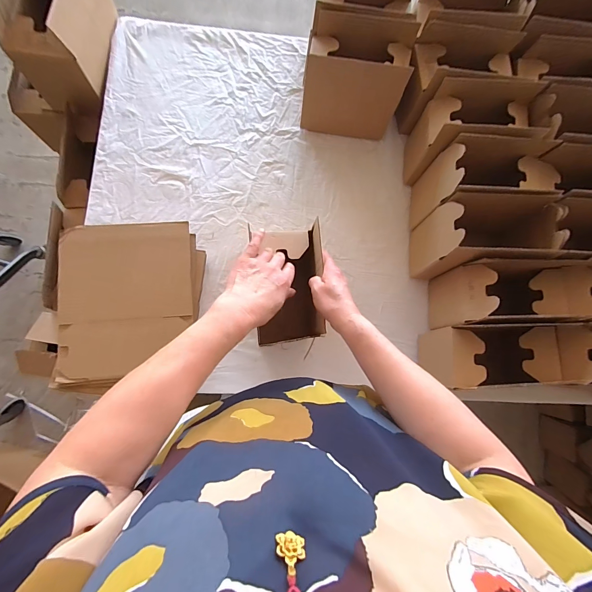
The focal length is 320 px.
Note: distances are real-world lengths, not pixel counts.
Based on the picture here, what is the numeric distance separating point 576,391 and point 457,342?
16.59 inches

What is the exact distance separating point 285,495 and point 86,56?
85.7 cm

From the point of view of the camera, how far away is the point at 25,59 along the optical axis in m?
0.64

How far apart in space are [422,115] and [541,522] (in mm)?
680

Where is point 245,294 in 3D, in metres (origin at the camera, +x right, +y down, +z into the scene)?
(-0.064, -0.001, 0.400)

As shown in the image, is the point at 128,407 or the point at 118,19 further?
the point at 118,19

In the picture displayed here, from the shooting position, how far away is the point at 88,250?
594mm

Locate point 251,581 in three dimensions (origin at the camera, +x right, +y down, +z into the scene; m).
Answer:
(-0.023, 0.148, 0.165)

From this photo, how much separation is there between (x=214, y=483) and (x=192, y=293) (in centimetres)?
43.0

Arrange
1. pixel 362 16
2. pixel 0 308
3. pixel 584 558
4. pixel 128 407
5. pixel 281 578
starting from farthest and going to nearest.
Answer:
pixel 0 308
pixel 362 16
pixel 128 407
pixel 584 558
pixel 281 578

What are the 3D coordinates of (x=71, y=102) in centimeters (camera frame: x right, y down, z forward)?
(-49.5, -42.7, 70.2)

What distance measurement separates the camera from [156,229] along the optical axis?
0.61 m

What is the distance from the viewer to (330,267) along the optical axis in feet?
1.59

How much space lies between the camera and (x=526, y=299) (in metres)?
0.61

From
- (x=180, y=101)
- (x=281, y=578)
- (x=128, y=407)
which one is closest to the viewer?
(x=281, y=578)

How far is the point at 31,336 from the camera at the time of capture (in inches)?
25.72

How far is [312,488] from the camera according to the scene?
22.2cm

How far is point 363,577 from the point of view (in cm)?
16.3

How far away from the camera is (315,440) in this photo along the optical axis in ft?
0.97

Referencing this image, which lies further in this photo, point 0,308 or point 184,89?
point 0,308

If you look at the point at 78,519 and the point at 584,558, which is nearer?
the point at 584,558

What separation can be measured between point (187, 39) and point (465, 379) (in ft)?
3.07

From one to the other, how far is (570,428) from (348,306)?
134.1cm
